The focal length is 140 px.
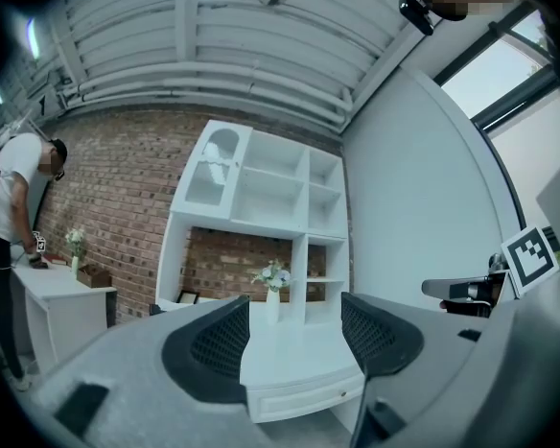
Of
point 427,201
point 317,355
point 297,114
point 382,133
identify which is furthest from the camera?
point 297,114

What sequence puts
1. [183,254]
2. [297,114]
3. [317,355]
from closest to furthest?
1. [317,355]
2. [183,254]
3. [297,114]

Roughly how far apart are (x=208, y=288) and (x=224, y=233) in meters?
0.369

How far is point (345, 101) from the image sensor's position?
111.6 cm

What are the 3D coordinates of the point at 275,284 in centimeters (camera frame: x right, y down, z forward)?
(-2.4, 30.1, 69.3)

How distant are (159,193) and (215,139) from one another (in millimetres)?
578

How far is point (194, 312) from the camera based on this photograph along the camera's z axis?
0.058 metres

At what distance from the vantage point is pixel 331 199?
1011 millimetres

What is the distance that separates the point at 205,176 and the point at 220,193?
132 mm

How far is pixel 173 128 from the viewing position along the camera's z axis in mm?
1055

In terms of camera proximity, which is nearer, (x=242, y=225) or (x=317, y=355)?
(x=317, y=355)

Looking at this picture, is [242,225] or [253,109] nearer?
[242,225]

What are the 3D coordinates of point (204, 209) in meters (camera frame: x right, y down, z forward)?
(-0.357, -0.068, 0.653)

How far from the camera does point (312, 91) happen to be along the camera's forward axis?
1.001 m

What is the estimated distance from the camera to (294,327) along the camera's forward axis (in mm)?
651

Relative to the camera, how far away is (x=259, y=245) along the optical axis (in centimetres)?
99.1

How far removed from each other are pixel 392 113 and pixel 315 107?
706mm

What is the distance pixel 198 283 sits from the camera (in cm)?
83.4

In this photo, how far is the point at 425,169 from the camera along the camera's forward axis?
62.4 cm

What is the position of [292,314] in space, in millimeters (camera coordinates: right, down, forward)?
(68, 528, 766)

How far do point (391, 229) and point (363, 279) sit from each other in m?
0.456

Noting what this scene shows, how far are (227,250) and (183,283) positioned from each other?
358 millimetres

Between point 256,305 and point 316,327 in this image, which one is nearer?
point 316,327
